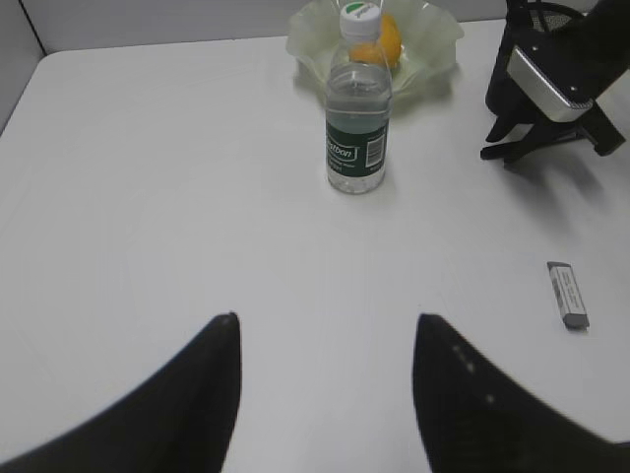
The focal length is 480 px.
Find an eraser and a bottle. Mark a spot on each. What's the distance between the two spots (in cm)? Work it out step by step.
Eraser: at (561, 271), depth ≈ 40.5 cm
Bottle: at (359, 79), depth ≈ 39.7 cm
Gap in the image plane ≈ 23.0 cm
Depth gap = 40.5 - 39.7 = 0.8 cm
Total distance = √(gap in the image plane² + depth gap²) = √(23.0² + 0.8²) = 23.0 cm
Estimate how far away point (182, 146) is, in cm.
53.4
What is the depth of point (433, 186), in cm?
48.4
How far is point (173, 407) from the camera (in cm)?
7.8
